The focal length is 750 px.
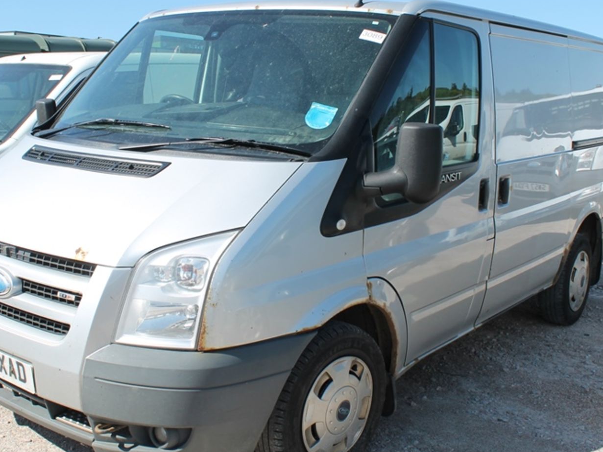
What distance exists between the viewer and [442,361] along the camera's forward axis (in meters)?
4.92

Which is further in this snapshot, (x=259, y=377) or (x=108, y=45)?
(x=108, y=45)

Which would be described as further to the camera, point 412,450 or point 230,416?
point 412,450

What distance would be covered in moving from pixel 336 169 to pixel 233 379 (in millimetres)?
942

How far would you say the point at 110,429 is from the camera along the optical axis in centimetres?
284

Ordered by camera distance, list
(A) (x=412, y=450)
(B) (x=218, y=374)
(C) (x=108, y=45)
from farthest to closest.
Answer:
(C) (x=108, y=45) > (A) (x=412, y=450) > (B) (x=218, y=374)

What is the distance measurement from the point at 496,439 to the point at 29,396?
2.32 metres

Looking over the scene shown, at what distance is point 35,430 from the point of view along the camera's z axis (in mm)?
3612

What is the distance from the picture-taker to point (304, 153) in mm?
3084

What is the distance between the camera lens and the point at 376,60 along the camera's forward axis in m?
3.34

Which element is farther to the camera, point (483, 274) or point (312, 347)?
point (483, 274)

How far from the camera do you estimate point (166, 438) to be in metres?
2.80

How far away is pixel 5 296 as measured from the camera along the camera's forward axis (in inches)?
117

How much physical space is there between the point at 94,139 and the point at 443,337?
6.83 ft

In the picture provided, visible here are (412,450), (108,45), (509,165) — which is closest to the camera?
(412,450)

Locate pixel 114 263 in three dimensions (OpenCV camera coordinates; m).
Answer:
(-0.69, 0.14, 2.72)

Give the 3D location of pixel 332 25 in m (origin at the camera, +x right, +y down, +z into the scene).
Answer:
(0.15, -0.95, 3.54)

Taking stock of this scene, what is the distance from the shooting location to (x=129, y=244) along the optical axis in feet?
9.03

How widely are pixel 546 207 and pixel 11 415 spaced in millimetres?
3458

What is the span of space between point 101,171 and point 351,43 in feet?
4.21

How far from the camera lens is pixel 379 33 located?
3.45 meters

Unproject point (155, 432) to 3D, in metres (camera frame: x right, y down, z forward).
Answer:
(-0.55, 0.78, 2.83)

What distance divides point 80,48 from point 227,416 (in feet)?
27.5
